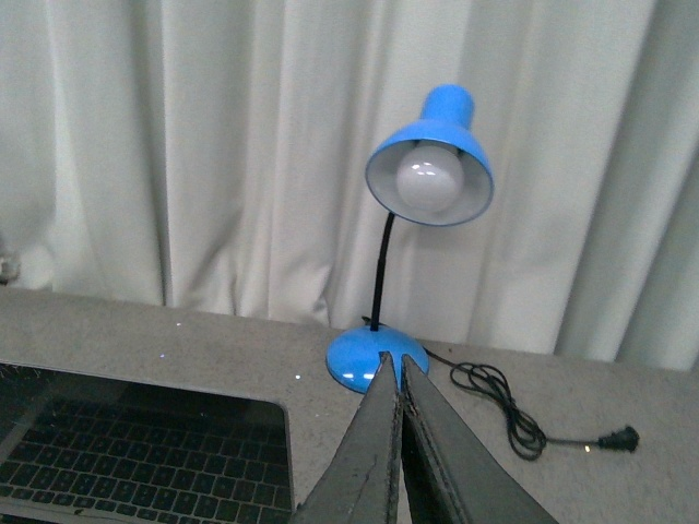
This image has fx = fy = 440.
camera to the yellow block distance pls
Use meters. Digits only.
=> not visible
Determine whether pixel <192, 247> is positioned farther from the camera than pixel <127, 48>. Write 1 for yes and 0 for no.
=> 1
